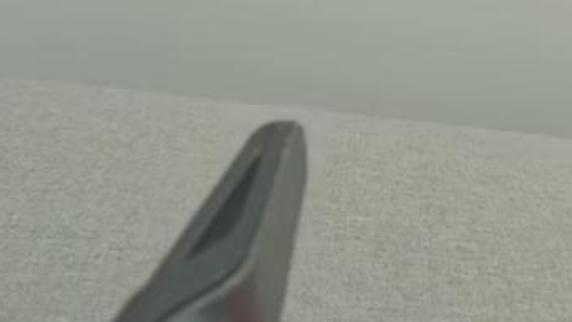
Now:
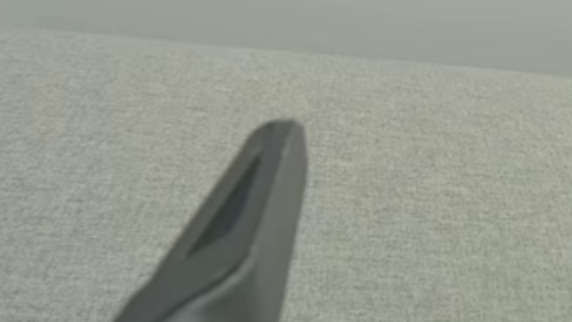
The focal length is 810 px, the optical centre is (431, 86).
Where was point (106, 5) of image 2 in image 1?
[122, 57]
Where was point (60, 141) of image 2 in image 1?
[99, 192]
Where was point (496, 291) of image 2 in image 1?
out of view
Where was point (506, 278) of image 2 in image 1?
out of view
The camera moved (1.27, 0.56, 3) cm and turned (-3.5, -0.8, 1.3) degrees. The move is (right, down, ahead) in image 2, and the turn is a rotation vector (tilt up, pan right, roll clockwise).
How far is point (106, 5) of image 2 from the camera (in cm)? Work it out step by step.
Same point in image 1: (122, 57)
Lens distortion: small
With the camera's turn undone = (122, 57) rotated by (3.5, 0.8, -1.3) degrees = (133, 14)
Parallax in x = 133 − 106 = 27 px
Pixels from centre = 133 − 431 = -298 px
Depth = (focal length × move right − pixels from centre × move ahead) / parallax = (810 × 1.27 − (-298) × 3) / 27 = (1028.7 − (-894)) / 27 = 1922.7 / 27 = 71.2 cm
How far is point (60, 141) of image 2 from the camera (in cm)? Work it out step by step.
Same point in image 1: (99, 192)
Lens distortion: small
With the camera's turn undone = (99, 192) rotated by (3.5, 0.8, -1.3) degrees = (116, 149)
Parallax in x = 116 − 60 = 56 px
Pixels from centre = 116 − 431 = -315 px
Depth = (focal length × move right − pixels from centre × move ahead) / parallax = (810 × 1.27 − (-315) × 3) / 56 = (1028.7 − (-945)) / 56 = 1973.7 / 56 = 35.2 cm
